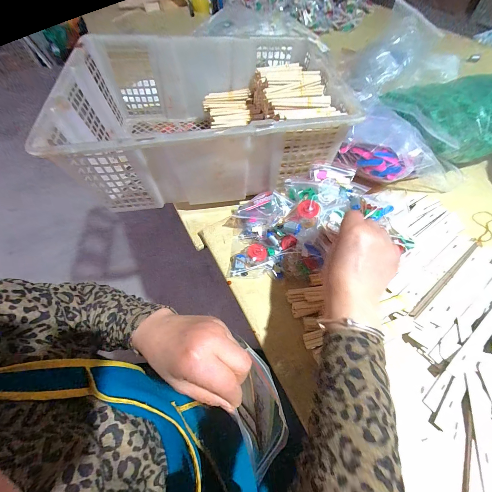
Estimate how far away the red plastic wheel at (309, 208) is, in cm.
37.9
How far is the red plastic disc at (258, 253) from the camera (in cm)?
41.3
